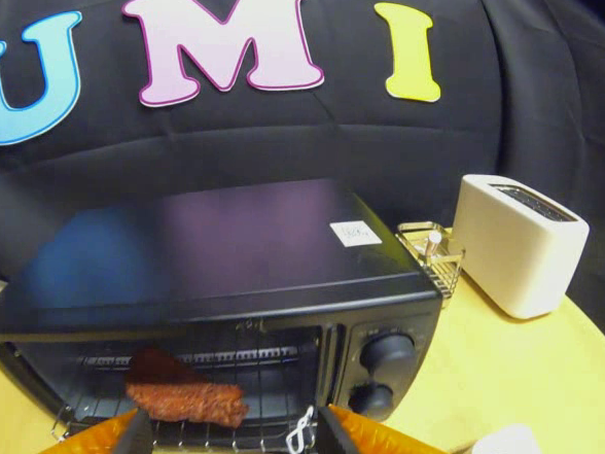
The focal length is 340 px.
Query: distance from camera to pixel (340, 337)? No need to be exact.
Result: about 19 cm
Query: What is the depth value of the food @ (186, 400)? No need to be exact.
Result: about 21 cm
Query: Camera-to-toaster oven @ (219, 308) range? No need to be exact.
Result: about 17 cm
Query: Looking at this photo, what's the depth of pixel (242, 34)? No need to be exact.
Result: about 55 cm
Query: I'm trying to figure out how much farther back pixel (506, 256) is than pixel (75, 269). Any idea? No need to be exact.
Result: about 19 cm
